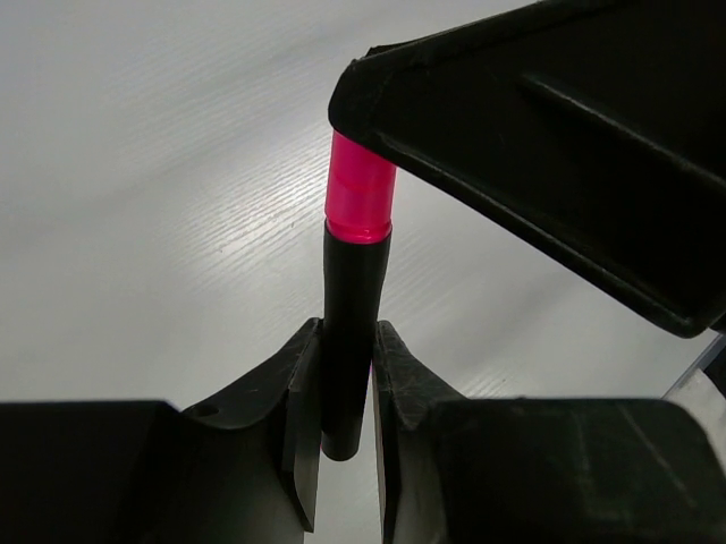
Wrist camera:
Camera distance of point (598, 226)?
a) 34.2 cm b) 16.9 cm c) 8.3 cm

c

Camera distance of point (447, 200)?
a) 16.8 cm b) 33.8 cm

b

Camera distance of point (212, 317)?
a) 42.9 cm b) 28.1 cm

b

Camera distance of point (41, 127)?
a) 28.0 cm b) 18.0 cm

a

